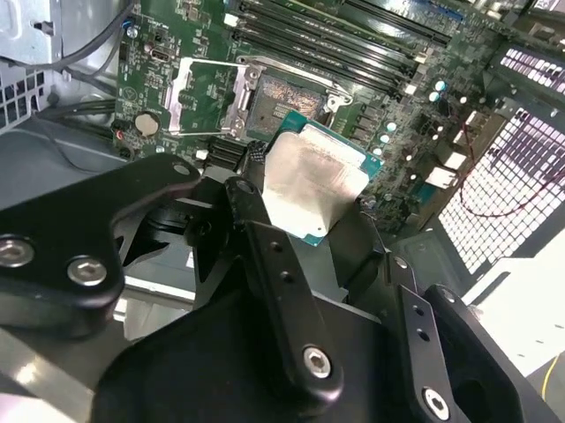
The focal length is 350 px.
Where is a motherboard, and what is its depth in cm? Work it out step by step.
Pixel: (387, 72)
Edges: (129, 27), (478, 132)
Apparent span = sqrt((478 - 129)^2 + (132 - 27)^2) = 364 px
True span: about 29.9 cm
Distance from the camera = focal length * true span / apparent span = 350 * 29.9 / 364 = 28.8 cm
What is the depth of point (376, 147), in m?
0.32
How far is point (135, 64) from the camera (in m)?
0.29
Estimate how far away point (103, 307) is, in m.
0.06
